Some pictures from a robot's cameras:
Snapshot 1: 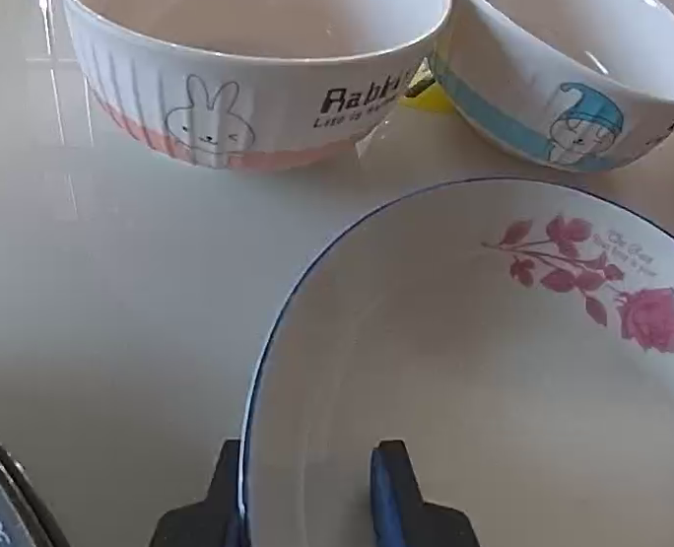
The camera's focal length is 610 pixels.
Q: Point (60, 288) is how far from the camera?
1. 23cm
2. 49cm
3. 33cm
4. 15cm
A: 4
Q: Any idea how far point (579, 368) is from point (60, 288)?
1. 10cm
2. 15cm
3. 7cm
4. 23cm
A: 2
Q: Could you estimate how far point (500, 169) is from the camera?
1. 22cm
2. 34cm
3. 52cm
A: 1
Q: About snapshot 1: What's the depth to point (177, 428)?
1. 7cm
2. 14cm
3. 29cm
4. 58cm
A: 2
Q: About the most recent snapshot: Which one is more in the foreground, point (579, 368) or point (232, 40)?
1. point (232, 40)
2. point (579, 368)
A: 2
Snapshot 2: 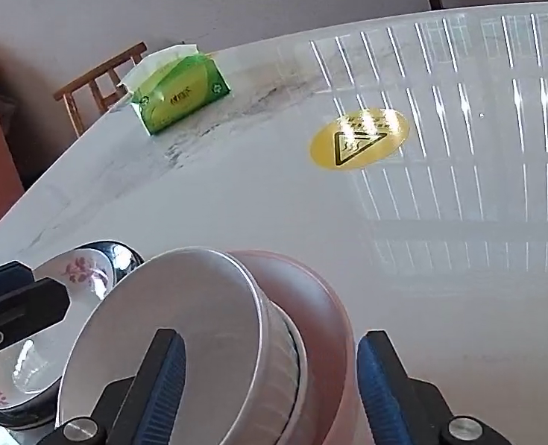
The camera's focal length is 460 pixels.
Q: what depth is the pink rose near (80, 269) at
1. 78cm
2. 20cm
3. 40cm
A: 3
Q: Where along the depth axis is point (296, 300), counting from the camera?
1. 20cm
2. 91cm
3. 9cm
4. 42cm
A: 1
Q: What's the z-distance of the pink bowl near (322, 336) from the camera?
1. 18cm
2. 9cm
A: 1
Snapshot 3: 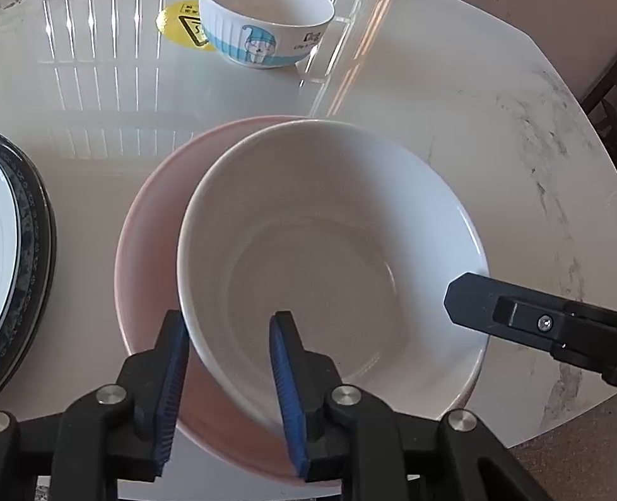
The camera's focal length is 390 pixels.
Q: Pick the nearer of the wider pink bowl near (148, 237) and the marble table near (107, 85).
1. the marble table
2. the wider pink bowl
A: 2
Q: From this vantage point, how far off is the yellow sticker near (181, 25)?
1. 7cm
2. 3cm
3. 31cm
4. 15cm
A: 3
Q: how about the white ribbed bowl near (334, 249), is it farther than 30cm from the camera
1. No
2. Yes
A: 1
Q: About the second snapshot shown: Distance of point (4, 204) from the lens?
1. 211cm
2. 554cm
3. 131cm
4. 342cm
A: 1
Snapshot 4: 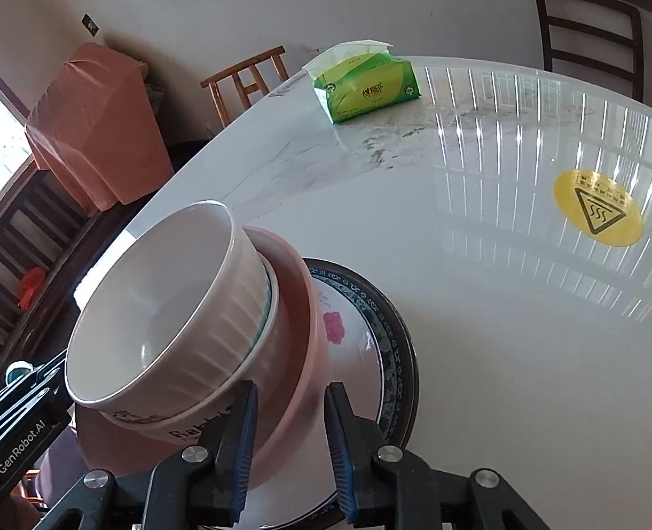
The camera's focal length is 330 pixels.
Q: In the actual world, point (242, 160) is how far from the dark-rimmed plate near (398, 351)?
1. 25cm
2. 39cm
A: 2
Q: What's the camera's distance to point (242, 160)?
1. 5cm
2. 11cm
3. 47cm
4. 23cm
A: 3
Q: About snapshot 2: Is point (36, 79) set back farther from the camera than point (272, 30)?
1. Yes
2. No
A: 1
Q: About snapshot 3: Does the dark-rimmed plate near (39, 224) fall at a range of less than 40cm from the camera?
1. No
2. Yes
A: 2
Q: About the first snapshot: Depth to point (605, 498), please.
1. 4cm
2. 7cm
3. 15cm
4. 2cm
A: 3
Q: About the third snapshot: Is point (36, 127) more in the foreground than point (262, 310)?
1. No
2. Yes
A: 1
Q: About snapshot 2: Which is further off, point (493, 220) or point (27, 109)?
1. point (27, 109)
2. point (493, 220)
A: 1
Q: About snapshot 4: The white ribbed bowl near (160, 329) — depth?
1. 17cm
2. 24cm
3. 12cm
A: 1
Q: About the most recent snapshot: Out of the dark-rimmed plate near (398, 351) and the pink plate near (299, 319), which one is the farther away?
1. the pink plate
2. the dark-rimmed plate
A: 2
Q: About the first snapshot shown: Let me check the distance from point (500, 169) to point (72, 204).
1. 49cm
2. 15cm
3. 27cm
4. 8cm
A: 2
